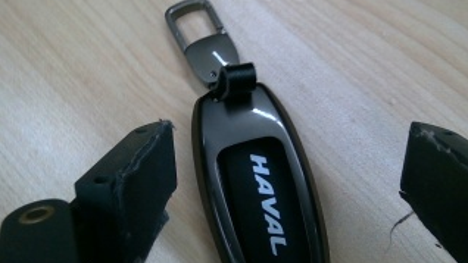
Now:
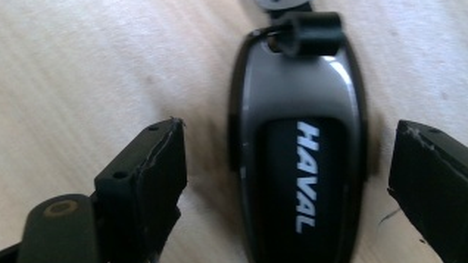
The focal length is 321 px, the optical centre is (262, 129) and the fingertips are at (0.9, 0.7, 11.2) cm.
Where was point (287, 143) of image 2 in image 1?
[245, 172]
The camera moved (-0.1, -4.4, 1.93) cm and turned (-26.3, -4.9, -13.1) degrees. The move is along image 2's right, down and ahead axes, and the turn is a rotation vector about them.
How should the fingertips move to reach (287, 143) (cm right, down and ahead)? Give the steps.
Same point in image 1: (245, 172)
Lens distortion: small
Corrected for the turn = (245, 172) rotated by (26.3, 4.9, 13.1) degrees = (280, 20)
Disparity in y = 20 - 143 = -123 px
Pixels from centre = 20 - 129 = -109 px
Depth = (focal length × move down - pixels from centre × move ahead) / disparity = (321 × (-4.4) - (-109) × 1.93) / (-123) = (-1412.4 - (-210.37)) / (-123) = -1202.03 / (-123) = 9.8 cm
Right of the camera = (x - centre x) × depth / focal length = (287 - 262) × 9.8 / 321 = 0.8 cm
Down from the camera = (y - centre y) × depth / focal length = (143 - 129) × 9.8 / 321 = 0.4 cm
Offset = (right, down, depth) - fingertips = (0.8, 0.4, 9.8) - (0.9, 0.7, 11.2) = (-0.1, -0.3, -1.4) cm
Between the fingers? yes
